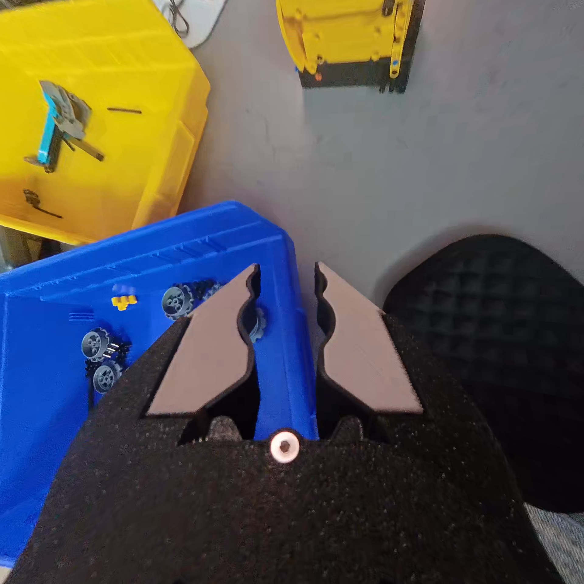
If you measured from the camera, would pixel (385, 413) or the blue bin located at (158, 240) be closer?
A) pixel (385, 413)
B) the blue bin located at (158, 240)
A
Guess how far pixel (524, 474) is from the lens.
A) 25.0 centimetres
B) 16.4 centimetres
B
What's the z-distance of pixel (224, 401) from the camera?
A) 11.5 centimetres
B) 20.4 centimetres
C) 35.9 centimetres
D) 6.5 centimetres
D
